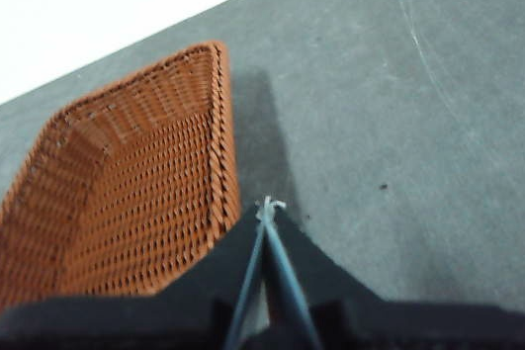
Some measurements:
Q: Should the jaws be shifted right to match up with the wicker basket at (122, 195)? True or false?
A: false
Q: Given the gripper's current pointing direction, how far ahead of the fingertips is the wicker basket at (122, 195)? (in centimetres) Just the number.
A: 22.5
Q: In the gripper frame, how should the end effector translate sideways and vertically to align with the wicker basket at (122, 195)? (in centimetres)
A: left: 12.8, then down: 12.3
